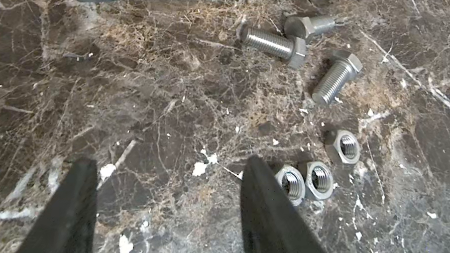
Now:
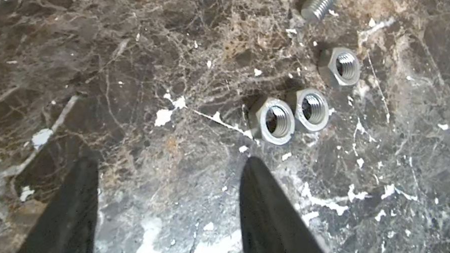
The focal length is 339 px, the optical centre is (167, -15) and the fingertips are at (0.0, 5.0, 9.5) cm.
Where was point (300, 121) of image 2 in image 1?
[309, 189]
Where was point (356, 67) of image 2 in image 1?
[357, 149]
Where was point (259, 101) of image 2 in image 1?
[277, 167]
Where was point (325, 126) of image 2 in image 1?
[330, 197]
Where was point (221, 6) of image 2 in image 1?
[248, 82]
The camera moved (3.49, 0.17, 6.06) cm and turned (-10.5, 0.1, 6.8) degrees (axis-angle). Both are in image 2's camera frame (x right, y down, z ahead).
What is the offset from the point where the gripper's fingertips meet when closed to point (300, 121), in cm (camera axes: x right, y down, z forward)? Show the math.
Match in image 1: (309, 189)
Lens distortion: small, but non-square pixels can throw off triangulation
Depth ≈ 20.3 cm
Right of the camera ≈ 7.9 cm
Down from the camera ≈ 7.6 cm
From the fingertips = (right, down, depth) − fingertips = (7.9, 7.6, 20.3) − (0.0, 5.0, 9.5) = (7.9, 2.6, 10.8) cm
Between the fingers? no
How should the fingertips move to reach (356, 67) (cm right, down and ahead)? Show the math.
Match in image 1: (357, 149)
Lens distortion: small, but non-square pixels can throw off triangulation
Depth ≈ 22.6 cm
Right of the camera ≈ 12.6 cm
Down from the camera ≈ 5.1 cm
From the fingertips = (right, down, depth) − fingertips = (12.6, 5.1, 22.6) − (0.0, 5.0, 9.5) = (12.6, 0.1, 13.1) cm
Between the fingers? no
